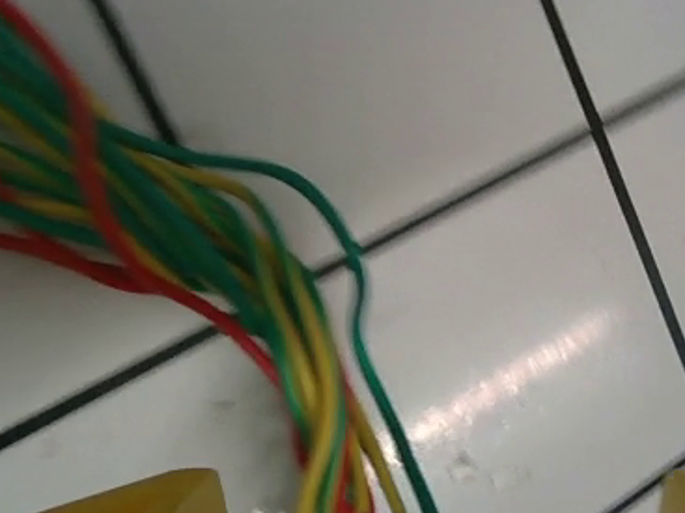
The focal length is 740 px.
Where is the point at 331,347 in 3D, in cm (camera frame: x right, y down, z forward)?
(-0.2, 1.8, 15.2)

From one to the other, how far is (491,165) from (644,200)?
1.87 inches

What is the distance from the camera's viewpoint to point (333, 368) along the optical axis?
15.1 cm

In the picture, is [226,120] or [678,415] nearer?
[226,120]

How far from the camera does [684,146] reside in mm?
197

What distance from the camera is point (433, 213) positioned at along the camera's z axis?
18.1cm

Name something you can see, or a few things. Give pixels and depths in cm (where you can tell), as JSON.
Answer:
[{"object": "cables", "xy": [307, 364]}, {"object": "tiled table", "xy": [678, 64], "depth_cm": 19.4}]

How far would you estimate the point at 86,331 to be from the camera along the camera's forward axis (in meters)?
0.166

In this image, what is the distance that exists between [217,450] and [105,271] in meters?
0.048

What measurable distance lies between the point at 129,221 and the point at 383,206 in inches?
2.35

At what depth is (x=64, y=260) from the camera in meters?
0.159

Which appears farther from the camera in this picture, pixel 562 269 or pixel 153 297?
pixel 562 269

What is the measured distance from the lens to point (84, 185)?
139 millimetres

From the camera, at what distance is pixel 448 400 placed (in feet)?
0.613

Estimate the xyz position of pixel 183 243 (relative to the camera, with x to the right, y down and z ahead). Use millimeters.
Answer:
(-30, -3, 147)

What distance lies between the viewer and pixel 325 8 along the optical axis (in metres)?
0.171

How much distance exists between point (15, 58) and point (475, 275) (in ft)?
0.366

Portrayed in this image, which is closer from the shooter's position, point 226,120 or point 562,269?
point 226,120
